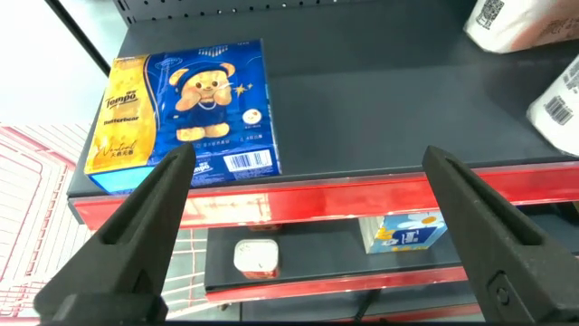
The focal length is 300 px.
[request] How far back from the lens is the blue tissue pack at x=204, y=103?
[A] 126.6 centimetres [B] 58.4 centimetres [C] 12.5 centimetres [D] 27.0 centimetres
[reply] D
[request] Distance of the blue-and-white box at x=408, y=230 from the lens?
[A] 55.9 centimetres [B] 97.4 centimetres
[reply] A
[request] Depth reading at point x=238, y=85?
[A] 12.4 centimetres [B] 27.8 centimetres [C] 18.6 centimetres
[reply] B
[request] How much is the distance from the blue-and-white box at x=408, y=230 to the blue tissue pack at x=204, y=103?
[A] 27.0 centimetres [B] 77.1 centimetres [C] 45.6 centimetres
[reply] C
[request] Give me the depth of point x=401, y=277.
[A] 64.6 centimetres [B] 44.1 centimetres
[reply] A
